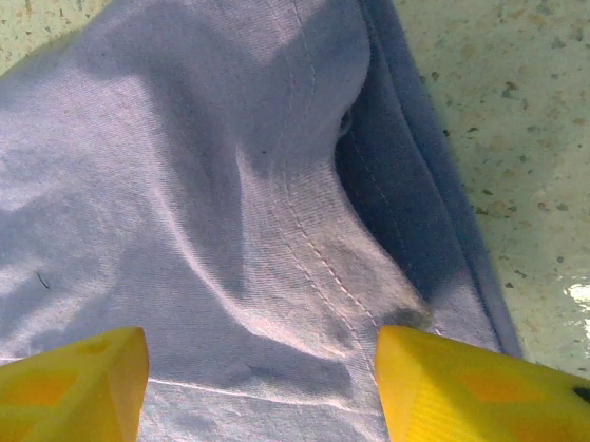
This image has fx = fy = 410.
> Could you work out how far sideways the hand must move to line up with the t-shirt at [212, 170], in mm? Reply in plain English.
Centering the tool tip on the t-shirt at [212, 170] calls for a sideways translation of 15 mm left.
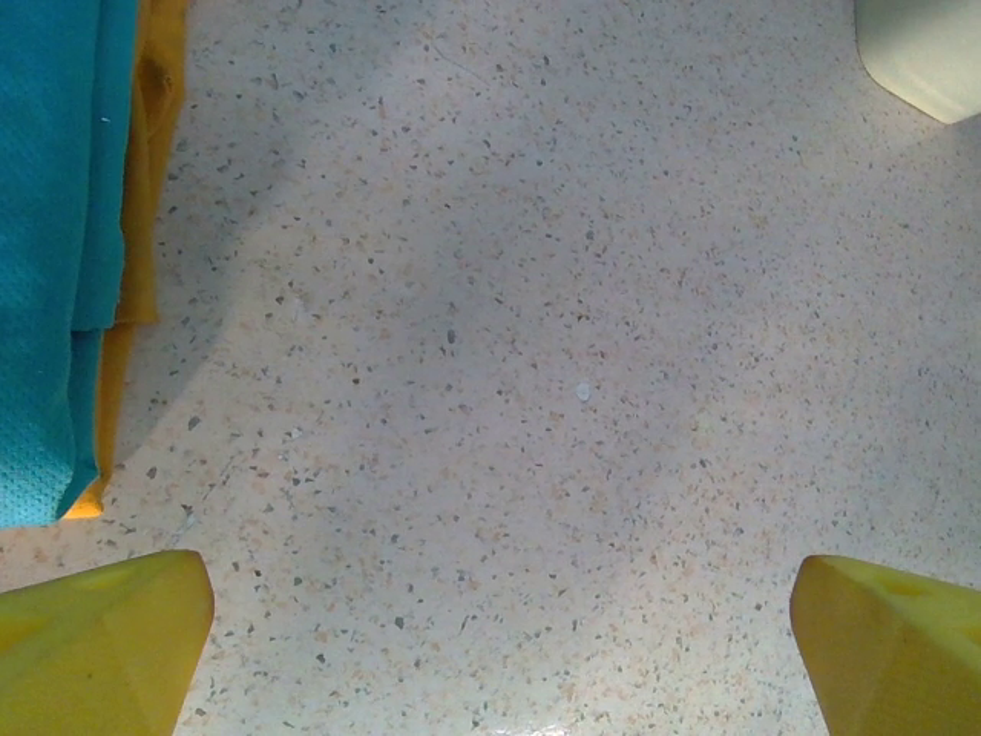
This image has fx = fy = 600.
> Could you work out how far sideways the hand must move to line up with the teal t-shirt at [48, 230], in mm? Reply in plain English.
Centering the tool tip on the teal t-shirt at [48, 230] calls for a sideways translation of 96 mm left.
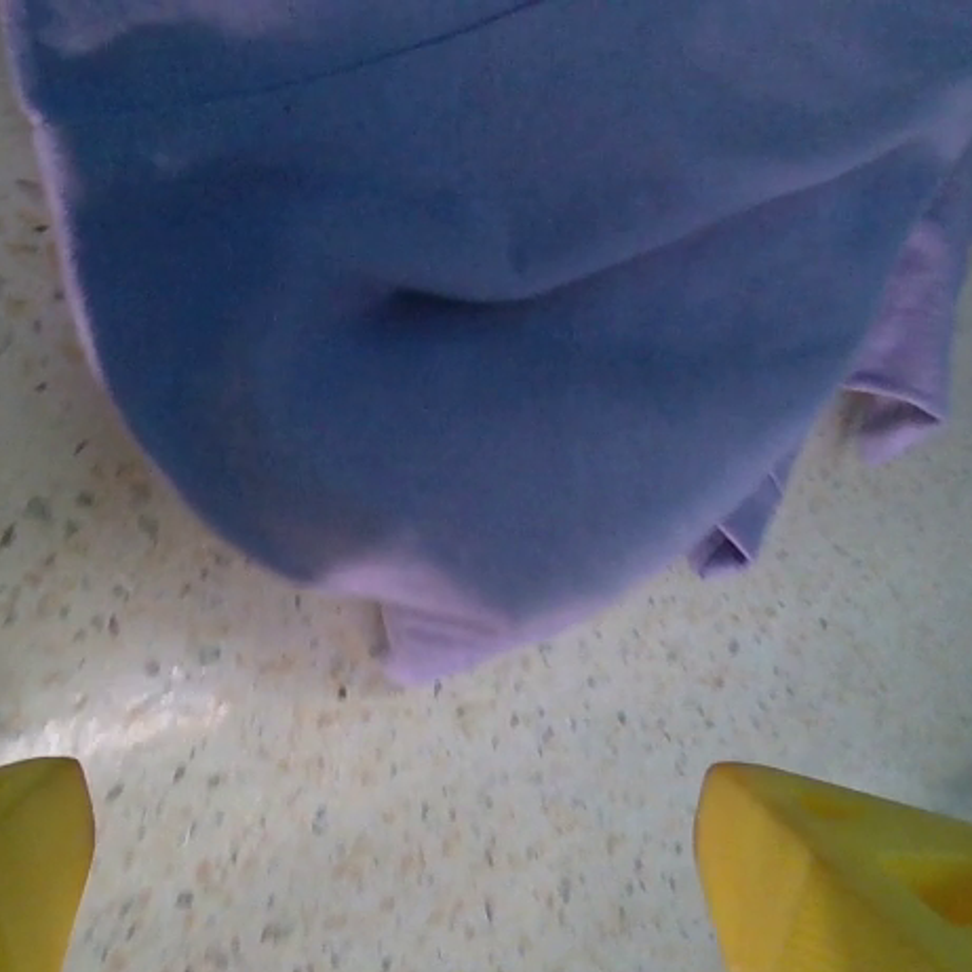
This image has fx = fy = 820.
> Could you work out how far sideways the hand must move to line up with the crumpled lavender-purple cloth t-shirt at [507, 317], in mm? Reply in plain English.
Centering the tool tip on the crumpled lavender-purple cloth t-shirt at [507, 317] calls for a sideways translation of 18 mm right.
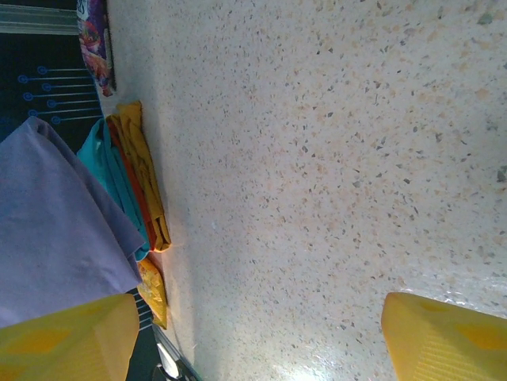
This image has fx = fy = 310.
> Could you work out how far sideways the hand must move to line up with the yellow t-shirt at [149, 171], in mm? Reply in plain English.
Centering the tool tip on the yellow t-shirt at [149, 171] calls for a sideways translation of 157 mm left.
